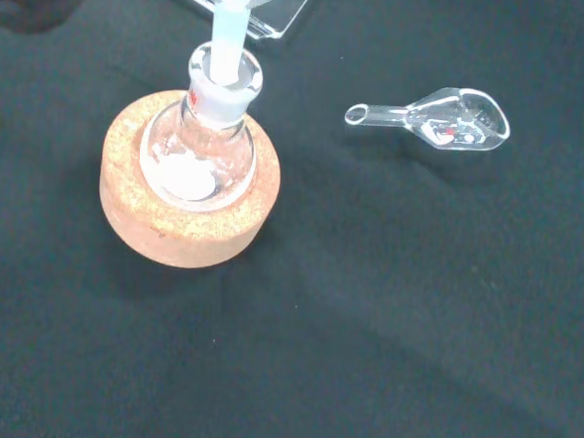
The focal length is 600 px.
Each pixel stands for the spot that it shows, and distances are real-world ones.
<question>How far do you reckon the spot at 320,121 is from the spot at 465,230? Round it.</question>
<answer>10cm</answer>
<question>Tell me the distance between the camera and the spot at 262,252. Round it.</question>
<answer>29cm</answer>
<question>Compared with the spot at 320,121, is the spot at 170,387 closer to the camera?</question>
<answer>yes</answer>
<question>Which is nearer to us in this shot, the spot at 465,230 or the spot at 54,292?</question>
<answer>the spot at 54,292</answer>
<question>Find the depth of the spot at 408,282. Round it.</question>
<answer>31cm</answer>
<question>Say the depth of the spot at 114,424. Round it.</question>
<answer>24cm</answer>
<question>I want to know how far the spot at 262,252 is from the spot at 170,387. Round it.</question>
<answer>8cm</answer>
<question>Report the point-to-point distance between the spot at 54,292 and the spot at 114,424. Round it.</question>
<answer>6cm</answer>
